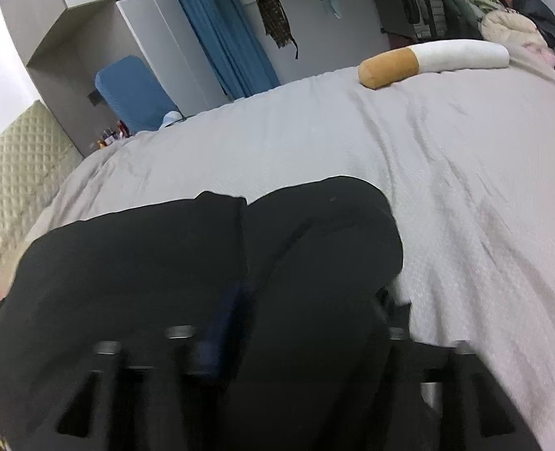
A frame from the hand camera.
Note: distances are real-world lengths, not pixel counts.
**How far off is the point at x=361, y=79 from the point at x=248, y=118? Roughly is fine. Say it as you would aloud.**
Twenty-seven centimetres.

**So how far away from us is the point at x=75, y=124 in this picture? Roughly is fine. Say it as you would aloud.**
Ninety-eight centimetres.

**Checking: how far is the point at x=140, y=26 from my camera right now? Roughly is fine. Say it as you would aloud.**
Ninety-one centimetres.

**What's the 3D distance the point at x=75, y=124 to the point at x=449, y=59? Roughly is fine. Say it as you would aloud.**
One hundred sixty-three centimetres.

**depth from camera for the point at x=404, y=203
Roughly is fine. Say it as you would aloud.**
Twenty-five centimetres.

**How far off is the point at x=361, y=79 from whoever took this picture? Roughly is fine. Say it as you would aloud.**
Forty-five centimetres.

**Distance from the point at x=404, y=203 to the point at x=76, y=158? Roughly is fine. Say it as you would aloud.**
One hundred forty-four centimetres.

